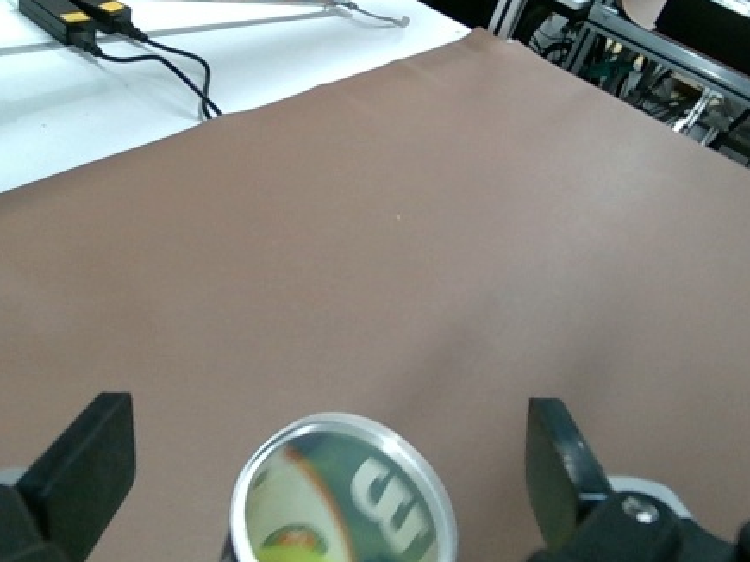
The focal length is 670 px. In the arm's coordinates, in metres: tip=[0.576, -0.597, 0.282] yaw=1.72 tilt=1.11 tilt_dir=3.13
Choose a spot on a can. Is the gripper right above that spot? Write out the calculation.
Can: at (340, 509)
Spot straight below the gripper: below the picture
Offset right in the picture ≈ 0.030 m
Offset up in the picture ≈ 0.053 m
Picture right, in the arm's axes = (cos(yaw), sin(yaw)) = (cos(1.72), sin(1.72)) = (-0.149, 0.989)
Picture up, in the arm's axes = (-sin(yaw), cos(yaw)) = (-0.989, -0.149)
Move = offset right · picture right + offset up · picture up = 0.030 · (-0.149, 0.989) + 0.053 · (-0.989, -0.149) = (-0.057, 0.022) m
New position = tip + move = (0.576, -0.597) + (-0.057, 0.022) = (0.519, -0.575) m
Length of the move = √((-0.057)² + 0.022²) = 0.061 m
Lined up (within 0.02 m)? 0.061 ≥ 0.02, so no
